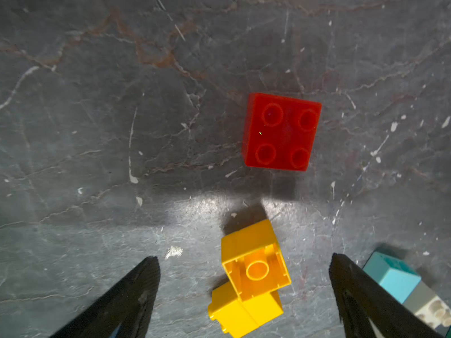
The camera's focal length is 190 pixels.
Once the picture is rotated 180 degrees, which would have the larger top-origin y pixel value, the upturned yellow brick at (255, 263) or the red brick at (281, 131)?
the red brick
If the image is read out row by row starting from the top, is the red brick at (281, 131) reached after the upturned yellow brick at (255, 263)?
no
